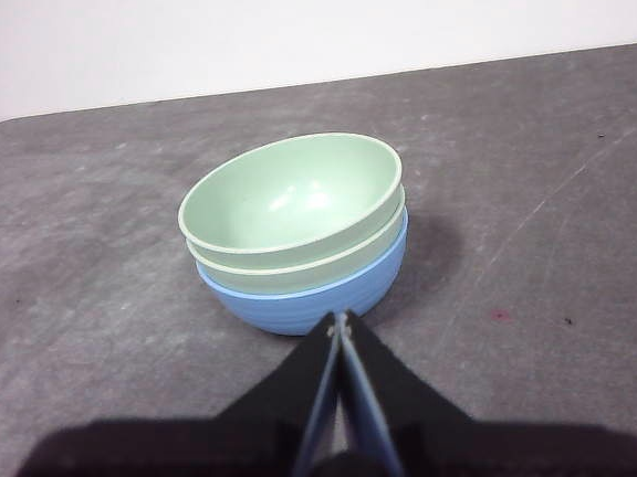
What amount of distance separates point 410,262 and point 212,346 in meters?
0.15

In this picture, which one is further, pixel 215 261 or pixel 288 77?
pixel 288 77

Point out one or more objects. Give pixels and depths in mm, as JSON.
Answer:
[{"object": "top green bowl", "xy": [290, 198], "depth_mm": 365}]

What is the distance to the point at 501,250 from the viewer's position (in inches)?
13.51

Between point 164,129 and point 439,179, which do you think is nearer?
point 439,179

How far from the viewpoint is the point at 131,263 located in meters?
0.43

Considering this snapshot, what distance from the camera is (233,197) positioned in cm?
34.6

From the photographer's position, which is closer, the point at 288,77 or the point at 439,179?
the point at 439,179

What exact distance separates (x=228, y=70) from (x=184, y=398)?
642 mm

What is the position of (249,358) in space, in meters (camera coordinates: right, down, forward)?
(-0.042, 0.073, 0.309)

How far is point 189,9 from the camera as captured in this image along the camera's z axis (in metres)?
0.77

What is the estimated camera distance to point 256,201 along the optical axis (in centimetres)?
35.7

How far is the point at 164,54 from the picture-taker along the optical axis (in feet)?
2.72

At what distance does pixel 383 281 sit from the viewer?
0.932ft

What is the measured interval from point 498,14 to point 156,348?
61.5cm

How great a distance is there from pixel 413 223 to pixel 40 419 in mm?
281

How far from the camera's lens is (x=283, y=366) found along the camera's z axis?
98mm

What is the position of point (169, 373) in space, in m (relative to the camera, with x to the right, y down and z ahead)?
(-0.091, 0.083, 0.313)
